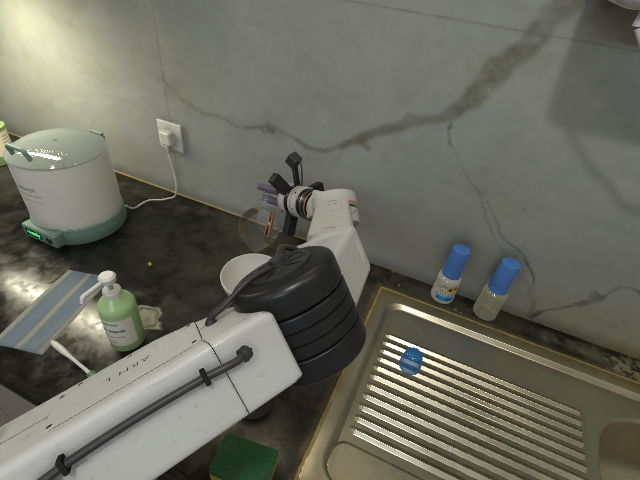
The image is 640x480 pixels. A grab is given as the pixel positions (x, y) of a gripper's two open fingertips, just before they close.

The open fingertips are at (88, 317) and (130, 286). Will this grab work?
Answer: No

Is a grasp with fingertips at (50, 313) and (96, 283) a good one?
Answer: No

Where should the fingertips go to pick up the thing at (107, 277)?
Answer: [[75, 308], [124, 283]]

